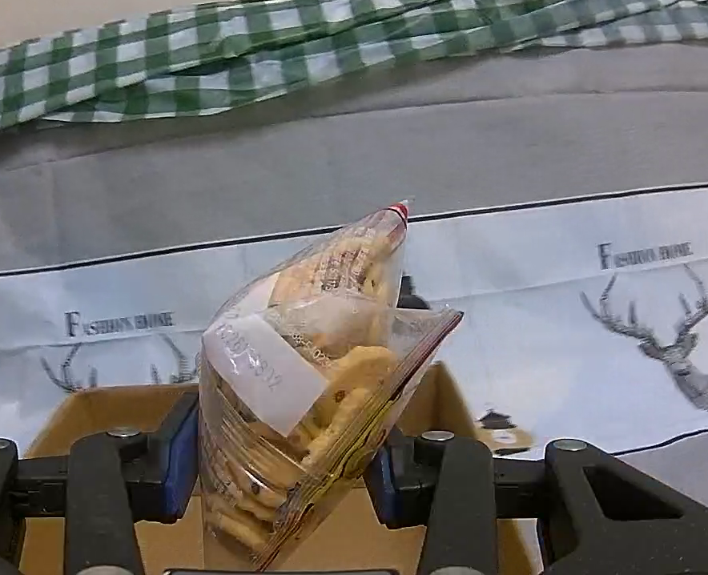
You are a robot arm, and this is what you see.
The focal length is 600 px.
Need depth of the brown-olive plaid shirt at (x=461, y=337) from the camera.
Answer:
brown-olive plaid shirt not found
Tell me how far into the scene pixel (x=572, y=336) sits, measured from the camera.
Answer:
630 millimeters
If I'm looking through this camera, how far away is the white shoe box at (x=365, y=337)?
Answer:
not visible
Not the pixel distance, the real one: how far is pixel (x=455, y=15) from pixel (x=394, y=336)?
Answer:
627 millimeters
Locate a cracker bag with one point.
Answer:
(x=312, y=372)
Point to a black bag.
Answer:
can't see any black bag
